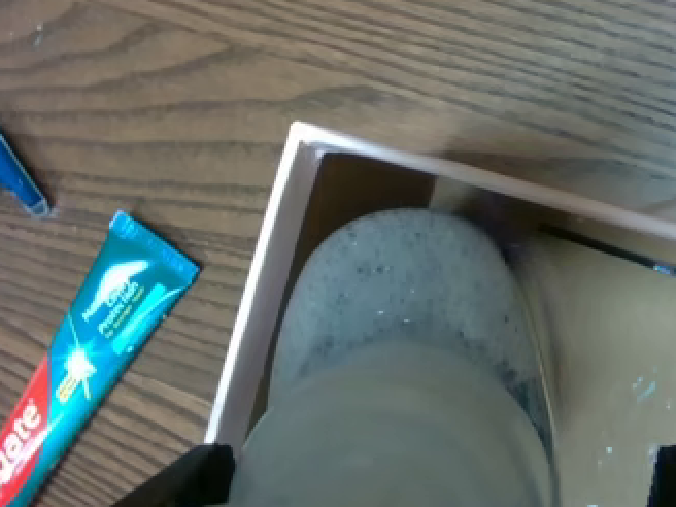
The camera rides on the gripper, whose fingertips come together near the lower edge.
<question>From the wrist camera view, how far is the teal toothpaste tube from the fingertips, in cm?</question>
<answer>16.6 cm</answer>
